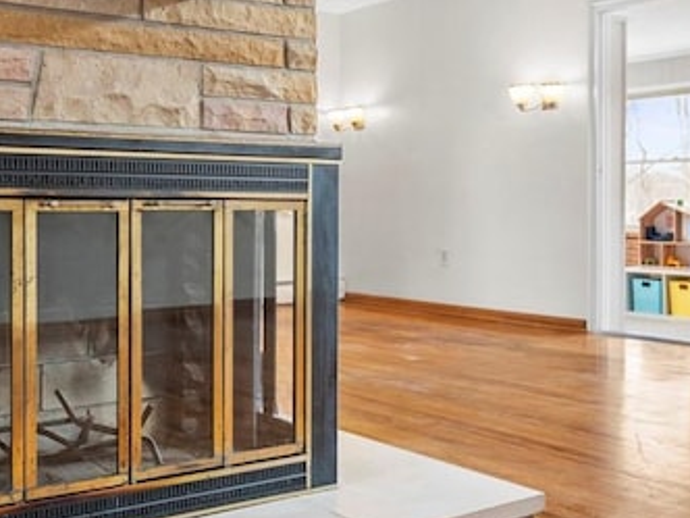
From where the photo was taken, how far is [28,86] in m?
1.71

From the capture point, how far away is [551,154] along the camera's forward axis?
6.45 metres

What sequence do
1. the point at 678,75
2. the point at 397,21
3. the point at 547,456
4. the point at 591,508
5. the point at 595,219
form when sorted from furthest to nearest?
the point at 678,75
the point at 397,21
the point at 595,219
the point at 547,456
the point at 591,508

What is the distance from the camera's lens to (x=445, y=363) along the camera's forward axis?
4867 mm

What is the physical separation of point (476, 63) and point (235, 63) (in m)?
5.10

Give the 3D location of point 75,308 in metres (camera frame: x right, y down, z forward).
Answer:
(-0.53, 0.10, 1.74)

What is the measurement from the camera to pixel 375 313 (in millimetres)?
7241

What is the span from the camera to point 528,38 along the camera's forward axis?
6.52 meters

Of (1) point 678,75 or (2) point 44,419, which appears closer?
(2) point 44,419

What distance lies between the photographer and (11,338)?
165cm

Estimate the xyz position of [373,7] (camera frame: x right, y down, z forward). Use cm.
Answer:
(23, -214, 767)

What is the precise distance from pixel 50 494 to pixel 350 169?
6.38 m

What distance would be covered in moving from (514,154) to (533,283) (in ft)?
3.06

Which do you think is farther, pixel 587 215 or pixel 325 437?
pixel 587 215

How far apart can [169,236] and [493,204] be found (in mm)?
5173

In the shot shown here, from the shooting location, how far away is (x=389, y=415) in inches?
140

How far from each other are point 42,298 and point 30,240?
0.12m

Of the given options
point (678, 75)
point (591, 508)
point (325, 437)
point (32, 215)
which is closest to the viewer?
point (32, 215)

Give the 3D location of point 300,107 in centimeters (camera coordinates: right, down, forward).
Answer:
(-11, -36, 213)

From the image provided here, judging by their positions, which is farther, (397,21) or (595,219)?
(397,21)

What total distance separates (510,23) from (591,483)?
456 cm

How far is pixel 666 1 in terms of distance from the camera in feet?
19.4

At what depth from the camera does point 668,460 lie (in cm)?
303
